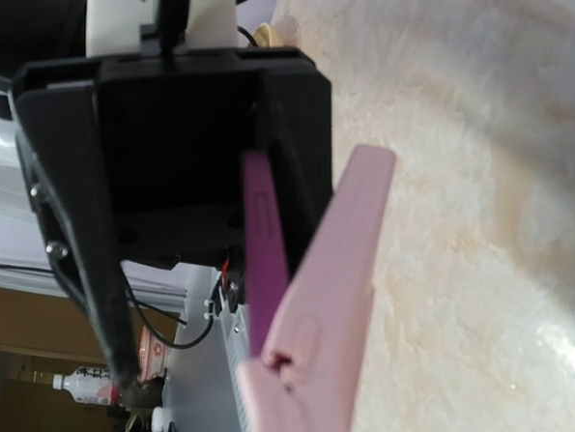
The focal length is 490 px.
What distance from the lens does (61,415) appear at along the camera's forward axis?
514.4cm

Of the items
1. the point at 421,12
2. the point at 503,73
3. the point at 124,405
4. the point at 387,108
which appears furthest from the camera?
the point at 124,405

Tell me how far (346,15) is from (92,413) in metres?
5.969

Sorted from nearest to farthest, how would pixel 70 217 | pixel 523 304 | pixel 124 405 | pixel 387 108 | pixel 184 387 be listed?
pixel 70 217 < pixel 523 304 < pixel 387 108 < pixel 184 387 < pixel 124 405

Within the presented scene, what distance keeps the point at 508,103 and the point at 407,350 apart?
13.3 centimetres

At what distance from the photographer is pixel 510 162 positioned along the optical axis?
20.2 centimetres

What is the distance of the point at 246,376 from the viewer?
0.201 feet

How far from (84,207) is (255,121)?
0.067 metres

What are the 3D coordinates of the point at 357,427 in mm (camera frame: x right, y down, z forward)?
(42, 126, 279)

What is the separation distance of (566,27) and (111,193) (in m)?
0.186

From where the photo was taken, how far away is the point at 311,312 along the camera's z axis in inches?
2.87

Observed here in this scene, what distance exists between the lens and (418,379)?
0.771 ft

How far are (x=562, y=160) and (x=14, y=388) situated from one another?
20.968ft

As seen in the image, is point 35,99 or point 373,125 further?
point 373,125

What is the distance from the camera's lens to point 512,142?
0.662 feet

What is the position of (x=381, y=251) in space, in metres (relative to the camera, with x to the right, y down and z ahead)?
(0.056, 0.021, 0.292)

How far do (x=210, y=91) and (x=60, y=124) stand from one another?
1.78 inches

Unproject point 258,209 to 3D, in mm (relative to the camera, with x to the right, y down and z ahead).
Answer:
(-7, -2, 118)

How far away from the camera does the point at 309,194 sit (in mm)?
121

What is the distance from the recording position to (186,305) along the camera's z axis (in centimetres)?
86.9

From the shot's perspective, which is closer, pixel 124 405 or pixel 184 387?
pixel 184 387

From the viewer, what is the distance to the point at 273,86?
139 millimetres

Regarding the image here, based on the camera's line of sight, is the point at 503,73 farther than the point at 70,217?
Yes
